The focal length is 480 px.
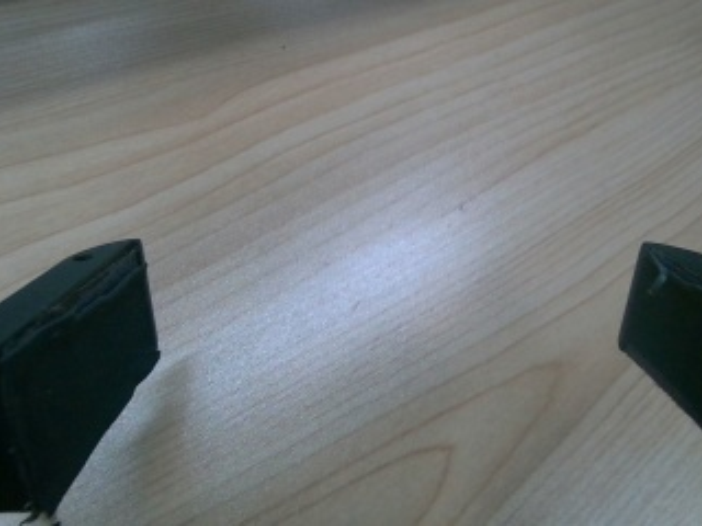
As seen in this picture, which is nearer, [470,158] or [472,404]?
[472,404]

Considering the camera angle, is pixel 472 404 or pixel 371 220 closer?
pixel 472 404

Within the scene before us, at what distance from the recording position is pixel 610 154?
6.88 inches

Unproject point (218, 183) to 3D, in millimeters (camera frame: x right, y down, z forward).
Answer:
(-39, -24, 141)

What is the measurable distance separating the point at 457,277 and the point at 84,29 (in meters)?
0.151

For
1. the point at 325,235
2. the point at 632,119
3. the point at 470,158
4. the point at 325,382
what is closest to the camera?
the point at 325,382

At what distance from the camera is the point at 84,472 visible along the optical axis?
0.100 meters

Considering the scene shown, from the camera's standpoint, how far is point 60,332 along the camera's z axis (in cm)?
6.5

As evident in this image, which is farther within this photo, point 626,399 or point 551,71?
point 551,71

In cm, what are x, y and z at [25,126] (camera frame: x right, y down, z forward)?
(-9.6, -4.0, 14.1)

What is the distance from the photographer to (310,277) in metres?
0.131

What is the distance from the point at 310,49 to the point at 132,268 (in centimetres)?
12.6

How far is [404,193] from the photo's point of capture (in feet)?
0.493

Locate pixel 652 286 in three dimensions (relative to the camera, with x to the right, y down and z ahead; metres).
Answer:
(0.052, 0.004, 0.081)

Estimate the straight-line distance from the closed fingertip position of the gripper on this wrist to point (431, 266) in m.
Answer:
0.030

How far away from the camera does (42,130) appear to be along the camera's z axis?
0.141 metres

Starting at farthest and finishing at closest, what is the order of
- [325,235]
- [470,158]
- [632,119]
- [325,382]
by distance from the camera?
[632,119]
[470,158]
[325,235]
[325,382]

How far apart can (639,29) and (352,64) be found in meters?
0.149

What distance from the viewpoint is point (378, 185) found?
0.493ft

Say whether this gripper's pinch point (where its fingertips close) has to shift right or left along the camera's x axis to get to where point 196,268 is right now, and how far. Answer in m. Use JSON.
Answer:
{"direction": "left", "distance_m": 0.052}

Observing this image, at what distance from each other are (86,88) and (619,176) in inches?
7.22

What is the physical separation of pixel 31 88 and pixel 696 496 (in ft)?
0.716

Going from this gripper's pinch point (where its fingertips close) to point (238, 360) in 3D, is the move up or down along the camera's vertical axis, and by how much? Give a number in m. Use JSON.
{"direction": "down", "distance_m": 0.022}

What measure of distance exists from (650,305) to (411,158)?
0.093 m

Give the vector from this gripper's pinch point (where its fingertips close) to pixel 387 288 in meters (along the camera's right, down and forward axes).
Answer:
(-0.001, 0.005, 0.021)

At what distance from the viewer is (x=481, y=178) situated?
159mm

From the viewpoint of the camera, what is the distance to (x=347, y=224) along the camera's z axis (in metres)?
0.141
